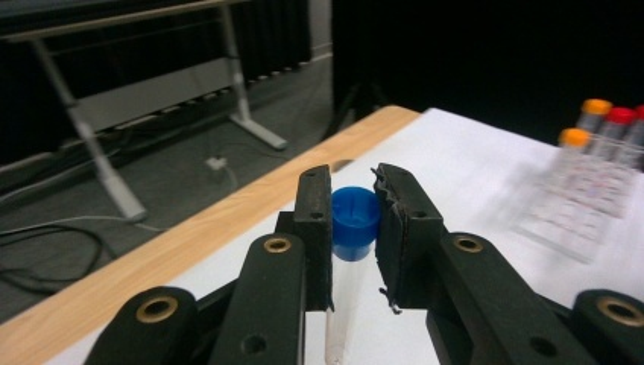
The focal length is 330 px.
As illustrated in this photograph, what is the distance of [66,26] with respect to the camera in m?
0.993

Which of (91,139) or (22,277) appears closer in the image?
(22,277)

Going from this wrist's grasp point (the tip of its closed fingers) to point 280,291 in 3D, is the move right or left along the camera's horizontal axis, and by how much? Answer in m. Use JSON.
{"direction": "left", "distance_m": 0.018}

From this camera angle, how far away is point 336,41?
1.448 metres

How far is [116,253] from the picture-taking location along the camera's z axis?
1193 millimetres

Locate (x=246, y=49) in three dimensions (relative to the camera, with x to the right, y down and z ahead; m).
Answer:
(-0.493, -0.890, 2.197)

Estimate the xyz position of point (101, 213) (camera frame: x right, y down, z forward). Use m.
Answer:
(-0.916, 0.130, 1.364)

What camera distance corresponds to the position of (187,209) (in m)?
1.363

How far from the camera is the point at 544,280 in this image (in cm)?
34.1

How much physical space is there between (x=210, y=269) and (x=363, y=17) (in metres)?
1.285

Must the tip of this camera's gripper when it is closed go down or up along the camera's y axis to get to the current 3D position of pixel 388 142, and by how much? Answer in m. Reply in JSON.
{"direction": "up", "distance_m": 0.075}

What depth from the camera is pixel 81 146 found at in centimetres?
176.8

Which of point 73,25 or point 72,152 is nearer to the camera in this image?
point 73,25

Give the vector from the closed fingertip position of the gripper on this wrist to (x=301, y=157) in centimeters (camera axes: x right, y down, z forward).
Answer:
(-4.3, -5.0, 45.7)

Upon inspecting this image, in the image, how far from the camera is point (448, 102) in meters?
1.234

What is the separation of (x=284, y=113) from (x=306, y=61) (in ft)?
2.689

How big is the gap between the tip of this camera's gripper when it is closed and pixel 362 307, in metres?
0.243

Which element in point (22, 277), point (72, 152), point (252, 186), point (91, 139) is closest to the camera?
point (252, 186)

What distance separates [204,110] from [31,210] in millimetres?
1026

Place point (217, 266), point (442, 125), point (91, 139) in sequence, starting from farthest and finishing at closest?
1. point (91, 139)
2. point (442, 125)
3. point (217, 266)

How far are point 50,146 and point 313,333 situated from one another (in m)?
2.019

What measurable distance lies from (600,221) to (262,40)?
2259mm

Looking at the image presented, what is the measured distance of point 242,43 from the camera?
7.055ft

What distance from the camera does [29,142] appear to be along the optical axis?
1.640 meters

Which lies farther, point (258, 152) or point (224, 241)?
point (258, 152)

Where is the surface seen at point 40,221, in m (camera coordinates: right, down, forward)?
(-1.154, 0.160, 1.343)

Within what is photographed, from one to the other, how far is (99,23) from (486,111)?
1296mm
